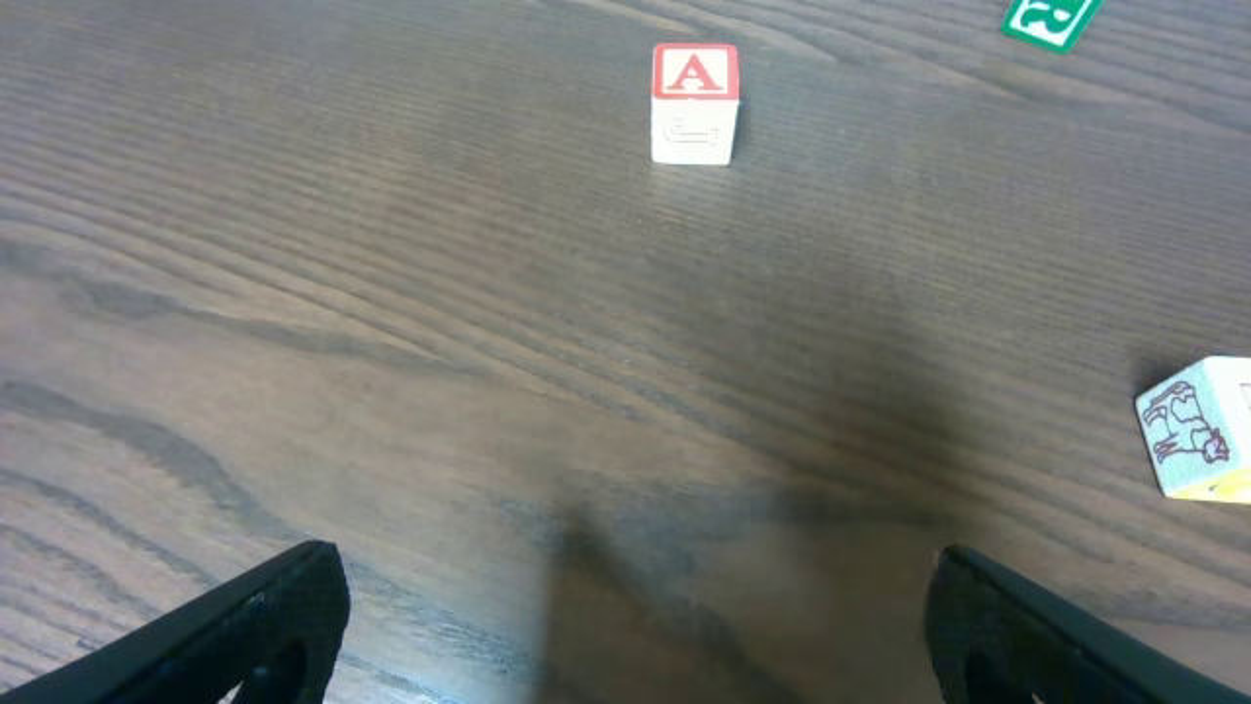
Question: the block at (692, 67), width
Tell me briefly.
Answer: 2.9 cm or so.

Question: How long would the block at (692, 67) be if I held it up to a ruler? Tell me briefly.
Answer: It's about 4.1 cm long.

